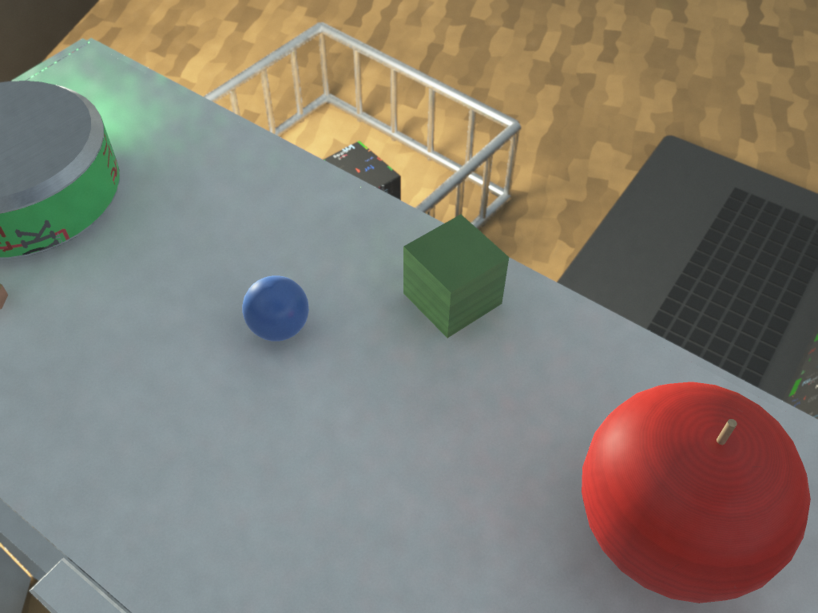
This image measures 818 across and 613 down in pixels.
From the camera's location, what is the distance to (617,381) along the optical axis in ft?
1.054

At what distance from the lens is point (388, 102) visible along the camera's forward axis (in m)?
1.026

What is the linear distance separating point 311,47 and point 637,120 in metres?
0.432

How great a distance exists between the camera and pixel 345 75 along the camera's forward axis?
3.474 feet

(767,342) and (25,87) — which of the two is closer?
(25,87)

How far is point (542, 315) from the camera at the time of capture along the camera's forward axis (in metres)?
0.341

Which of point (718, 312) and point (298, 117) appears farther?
point (298, 117)

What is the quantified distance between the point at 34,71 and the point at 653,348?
344mm

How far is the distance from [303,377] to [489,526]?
0.091m

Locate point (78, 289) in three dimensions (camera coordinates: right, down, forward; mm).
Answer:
(-138, -7, 348)

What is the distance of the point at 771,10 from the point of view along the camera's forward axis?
3.796 feet

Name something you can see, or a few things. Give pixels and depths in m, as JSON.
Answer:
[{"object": "cube", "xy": [454, 274], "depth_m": 0.316}, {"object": "laptop", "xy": [714, 266], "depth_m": 0.847}]

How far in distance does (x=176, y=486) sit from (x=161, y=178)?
161mm

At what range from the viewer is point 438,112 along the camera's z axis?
1.015 meters

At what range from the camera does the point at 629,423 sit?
9.82 inches

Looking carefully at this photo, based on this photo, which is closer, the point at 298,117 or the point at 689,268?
the point at 689,268

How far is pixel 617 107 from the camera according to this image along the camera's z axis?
102.4cm

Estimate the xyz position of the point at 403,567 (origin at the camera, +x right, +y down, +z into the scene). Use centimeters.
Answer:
(-0.2, 8.7, 27.6)
